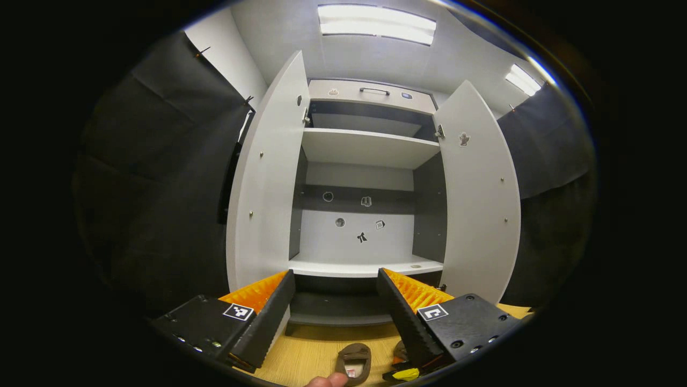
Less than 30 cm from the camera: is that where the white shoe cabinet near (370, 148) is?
no
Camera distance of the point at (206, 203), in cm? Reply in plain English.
Along the camera's viewing axis, the point at (206, 203) is 73.7 cm out.
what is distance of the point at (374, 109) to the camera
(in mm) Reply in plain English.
The depth of the point at (374, 109) is 587 mm.
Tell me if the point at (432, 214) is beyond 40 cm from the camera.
yes
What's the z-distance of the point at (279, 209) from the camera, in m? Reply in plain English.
Looking through the camera, the point at (279, 209) is about 0.337 m away.
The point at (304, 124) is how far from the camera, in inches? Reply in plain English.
The estimated depth of the point at (304, 124) from the camera is 19.7 in.
